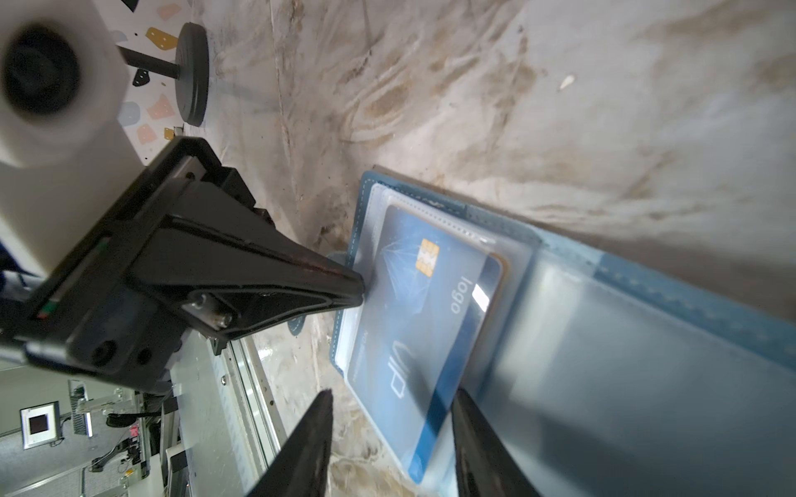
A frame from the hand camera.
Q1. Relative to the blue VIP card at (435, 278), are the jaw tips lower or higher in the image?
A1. In the image, the jaw tips appear lower than the blue VIP card at (435, 278).

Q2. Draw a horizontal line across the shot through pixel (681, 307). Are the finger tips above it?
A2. No.

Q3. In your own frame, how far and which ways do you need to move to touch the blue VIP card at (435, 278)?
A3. To bring the fingertips to the blue VIP card at (435, 278), the gripper must move 1.5cm right, 3.4cm up and 2.2cm forward.

